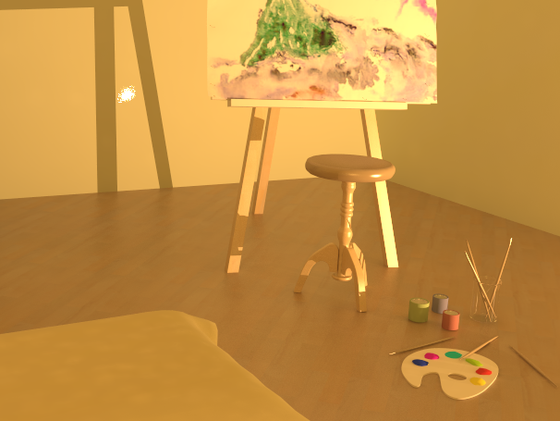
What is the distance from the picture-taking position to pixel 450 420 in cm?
238

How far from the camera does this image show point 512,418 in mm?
2412

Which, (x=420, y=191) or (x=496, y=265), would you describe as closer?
(x=496, y=265)

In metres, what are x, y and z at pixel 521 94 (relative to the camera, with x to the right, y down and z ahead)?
(1.34, -0.64, 4.59)

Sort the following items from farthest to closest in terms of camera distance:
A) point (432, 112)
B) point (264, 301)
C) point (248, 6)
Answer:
point (432, 112) > point (248, 6) > point (264, 301)

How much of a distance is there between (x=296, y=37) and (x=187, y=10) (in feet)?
5.10

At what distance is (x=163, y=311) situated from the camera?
1.89m

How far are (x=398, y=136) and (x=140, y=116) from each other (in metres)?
1.76

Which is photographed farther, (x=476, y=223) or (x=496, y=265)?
(x=476, y=223)

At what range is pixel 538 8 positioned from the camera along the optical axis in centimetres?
444

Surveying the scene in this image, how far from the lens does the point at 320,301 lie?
10.7ft

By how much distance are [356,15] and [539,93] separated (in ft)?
4.69

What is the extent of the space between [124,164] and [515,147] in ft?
7.44

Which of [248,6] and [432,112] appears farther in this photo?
[432,112]

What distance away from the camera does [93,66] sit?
15.2 ft

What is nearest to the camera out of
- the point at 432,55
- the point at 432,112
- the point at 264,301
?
the point at 264,301

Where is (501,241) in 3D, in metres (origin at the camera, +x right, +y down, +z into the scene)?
(1.14, 0.16, 4.30)

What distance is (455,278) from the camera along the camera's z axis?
3.64 meters

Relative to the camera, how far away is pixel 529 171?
15.1 feet

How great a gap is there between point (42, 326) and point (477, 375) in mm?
1472

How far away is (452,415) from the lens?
94.6 inches

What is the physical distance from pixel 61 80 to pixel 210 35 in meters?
1.50

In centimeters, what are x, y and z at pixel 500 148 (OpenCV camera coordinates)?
(127, -36, 476)
